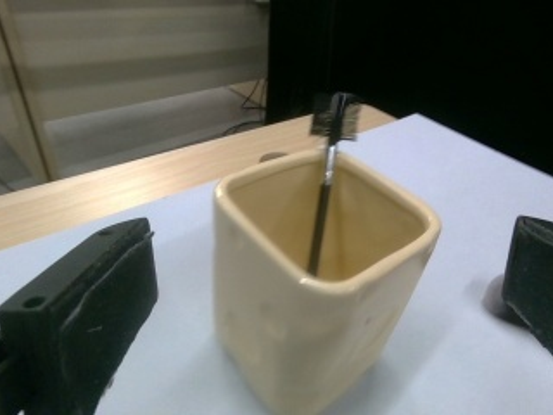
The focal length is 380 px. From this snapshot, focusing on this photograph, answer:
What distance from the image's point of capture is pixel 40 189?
0.350 meters

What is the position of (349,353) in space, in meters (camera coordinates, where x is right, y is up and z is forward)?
(0.031, -0.062, 0.159)

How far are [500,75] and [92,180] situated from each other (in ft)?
2.596

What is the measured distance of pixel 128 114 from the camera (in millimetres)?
1758

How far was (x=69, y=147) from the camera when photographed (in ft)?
5.104

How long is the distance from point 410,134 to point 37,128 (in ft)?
4.120

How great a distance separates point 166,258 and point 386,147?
0.297 m

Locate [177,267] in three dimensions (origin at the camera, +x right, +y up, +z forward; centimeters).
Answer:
(-7.0, -4.2, 26.7)

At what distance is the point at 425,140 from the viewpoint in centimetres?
48.0

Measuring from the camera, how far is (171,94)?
1531mm

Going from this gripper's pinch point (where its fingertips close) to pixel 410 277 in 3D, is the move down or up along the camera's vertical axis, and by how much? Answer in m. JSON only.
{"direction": "down", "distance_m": 0.022}

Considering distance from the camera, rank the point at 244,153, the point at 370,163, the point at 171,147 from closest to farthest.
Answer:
the point at 370,163
the point at 244,153
the point at 171,147

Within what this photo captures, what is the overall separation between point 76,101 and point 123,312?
56.88 inches

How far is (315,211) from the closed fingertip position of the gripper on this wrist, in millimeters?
103

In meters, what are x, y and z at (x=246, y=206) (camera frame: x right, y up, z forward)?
(-0.014, 0.000, 0.182)

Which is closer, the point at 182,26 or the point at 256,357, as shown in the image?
the point at 256,357

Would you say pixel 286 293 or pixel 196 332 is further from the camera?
pixel 196 332

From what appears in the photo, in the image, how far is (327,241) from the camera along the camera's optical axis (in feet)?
0.747

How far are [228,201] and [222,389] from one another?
0.111 metres

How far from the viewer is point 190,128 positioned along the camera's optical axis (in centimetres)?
179.2

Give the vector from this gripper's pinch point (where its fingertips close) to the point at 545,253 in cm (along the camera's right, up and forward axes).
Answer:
(4.3, -0.2, -3.6)

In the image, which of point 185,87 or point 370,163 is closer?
point 370,163

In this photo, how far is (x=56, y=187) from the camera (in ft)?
1.164

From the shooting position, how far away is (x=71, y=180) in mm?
367

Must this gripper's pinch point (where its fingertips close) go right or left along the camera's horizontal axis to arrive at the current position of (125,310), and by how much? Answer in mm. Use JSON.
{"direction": "left", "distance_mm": 45}

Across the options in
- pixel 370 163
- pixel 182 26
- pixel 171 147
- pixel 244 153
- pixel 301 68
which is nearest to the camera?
pixel 370 163

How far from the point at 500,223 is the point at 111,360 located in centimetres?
37.0
